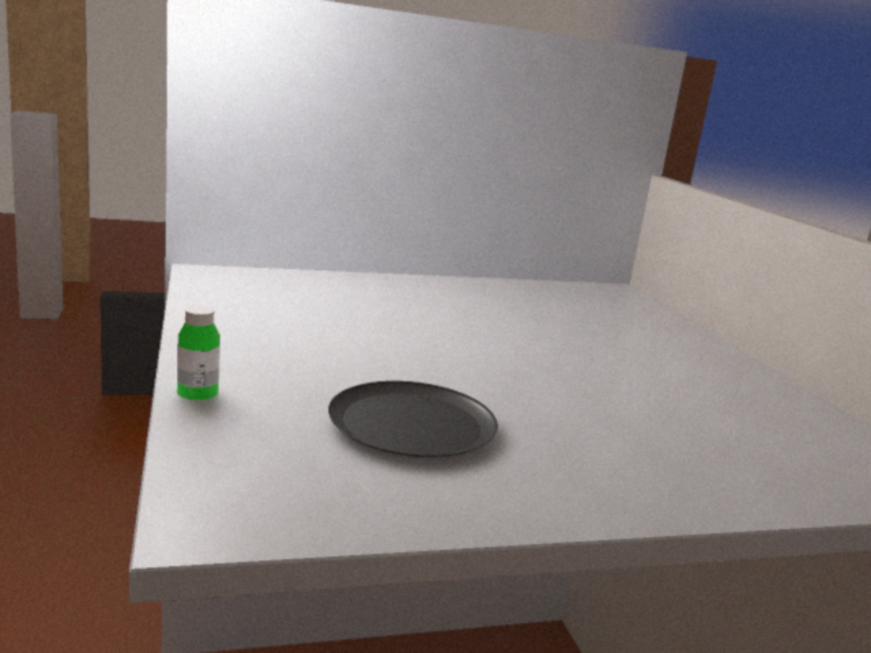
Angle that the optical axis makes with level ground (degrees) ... 18 deg
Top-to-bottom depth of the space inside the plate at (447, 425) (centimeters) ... 0.9 cm
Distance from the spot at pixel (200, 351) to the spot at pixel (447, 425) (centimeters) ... 26.8 cm
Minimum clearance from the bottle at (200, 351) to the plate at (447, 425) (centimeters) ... 12.3 cm
